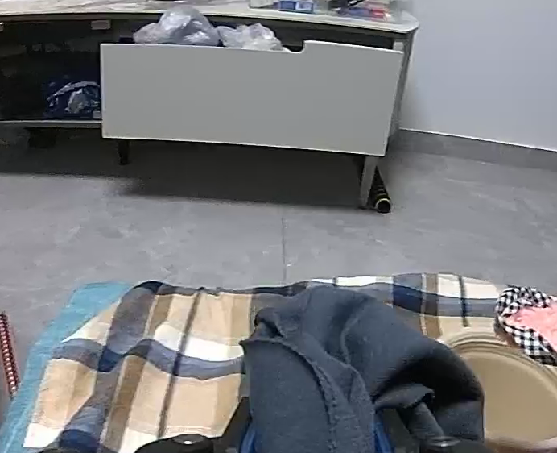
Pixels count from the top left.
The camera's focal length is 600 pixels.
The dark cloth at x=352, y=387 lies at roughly 12.8cm from the camera.
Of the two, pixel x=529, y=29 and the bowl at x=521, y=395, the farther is pixel x=529, y=29.
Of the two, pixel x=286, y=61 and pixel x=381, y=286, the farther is pixel x=286, y=61.
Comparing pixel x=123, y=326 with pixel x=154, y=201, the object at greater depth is pixel x=154, y=201.
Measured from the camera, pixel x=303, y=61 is 117.4cm away.
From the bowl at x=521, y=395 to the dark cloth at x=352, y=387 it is 22.5cm.
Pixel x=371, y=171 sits 140.2cm from the camera.
